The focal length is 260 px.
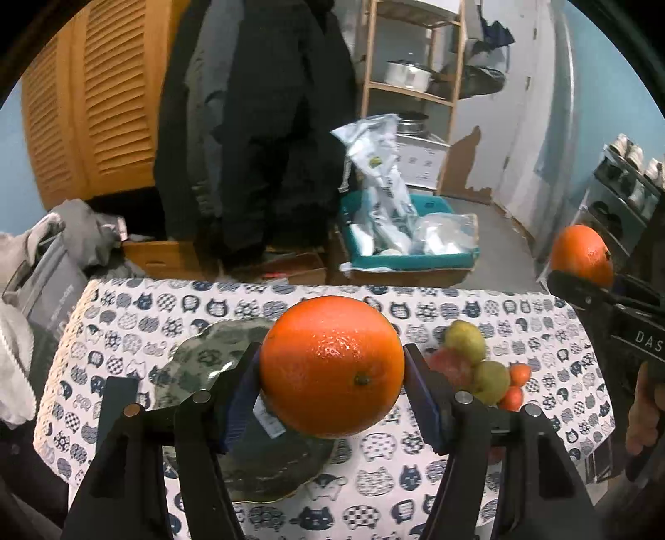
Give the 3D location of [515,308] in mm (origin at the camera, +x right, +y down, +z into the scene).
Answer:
(391, 59, 435)

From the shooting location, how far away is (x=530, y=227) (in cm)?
139.8

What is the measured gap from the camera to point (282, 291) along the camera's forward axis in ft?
1.368

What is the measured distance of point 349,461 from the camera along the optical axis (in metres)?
0.245

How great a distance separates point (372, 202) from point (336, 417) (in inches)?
21.60

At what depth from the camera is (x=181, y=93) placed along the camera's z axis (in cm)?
36.9

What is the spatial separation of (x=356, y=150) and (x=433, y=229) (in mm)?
276

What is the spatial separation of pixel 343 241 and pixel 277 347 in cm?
54.5

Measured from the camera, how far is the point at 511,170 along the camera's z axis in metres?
1.429

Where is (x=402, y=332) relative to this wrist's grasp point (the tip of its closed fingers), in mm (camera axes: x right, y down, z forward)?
(114, 48, 259)

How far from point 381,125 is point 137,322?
0.671 m

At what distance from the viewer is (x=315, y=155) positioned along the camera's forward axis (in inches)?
21.49

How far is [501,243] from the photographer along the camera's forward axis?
1.336m

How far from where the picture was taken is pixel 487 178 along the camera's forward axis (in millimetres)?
1562

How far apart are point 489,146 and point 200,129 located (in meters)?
1.814

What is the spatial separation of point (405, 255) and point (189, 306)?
0.454 metres

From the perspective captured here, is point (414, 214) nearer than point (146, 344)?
No

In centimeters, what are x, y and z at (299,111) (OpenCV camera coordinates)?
(-6.9, -36.4, 46.1)

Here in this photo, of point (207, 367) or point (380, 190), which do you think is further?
point (380, 190)

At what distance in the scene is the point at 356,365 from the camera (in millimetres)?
89

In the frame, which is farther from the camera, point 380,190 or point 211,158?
point 380,190

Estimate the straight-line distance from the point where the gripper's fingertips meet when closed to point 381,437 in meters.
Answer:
0.211

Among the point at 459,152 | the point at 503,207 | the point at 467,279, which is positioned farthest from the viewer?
the point at 503,207

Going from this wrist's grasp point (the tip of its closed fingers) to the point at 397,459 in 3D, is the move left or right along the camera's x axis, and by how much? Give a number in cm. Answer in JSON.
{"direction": "right", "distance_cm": 7.9}

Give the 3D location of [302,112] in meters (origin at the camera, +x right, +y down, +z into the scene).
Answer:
(-0.062, -0.367, 0.468)

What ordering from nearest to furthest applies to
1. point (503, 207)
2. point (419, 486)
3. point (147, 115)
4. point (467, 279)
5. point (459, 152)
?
point (419, 486)
point (147, 115)
point (467, 279)
point (459, 152)
point (503, 207)

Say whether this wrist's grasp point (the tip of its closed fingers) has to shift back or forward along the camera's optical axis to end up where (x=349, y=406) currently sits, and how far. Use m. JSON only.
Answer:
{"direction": "back", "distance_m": 0.044}
